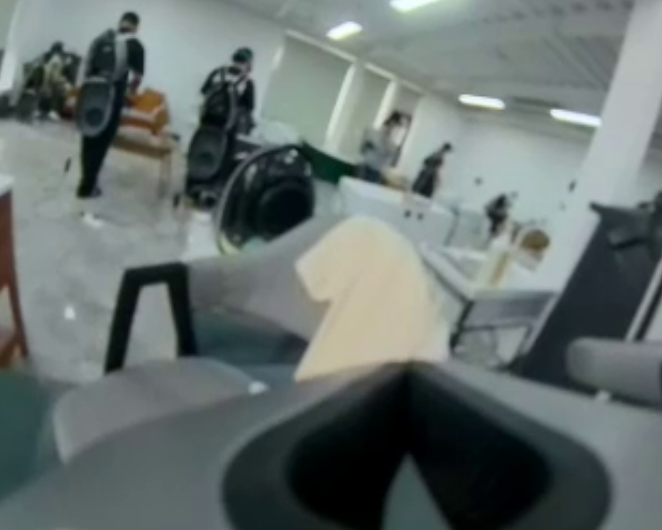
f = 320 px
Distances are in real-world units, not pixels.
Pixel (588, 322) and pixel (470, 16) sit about 3.443 metres from each other.
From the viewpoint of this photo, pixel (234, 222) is 0.947 metres away.
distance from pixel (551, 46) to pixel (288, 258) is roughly 3.805 metres
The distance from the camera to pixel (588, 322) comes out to 1.017 metres.
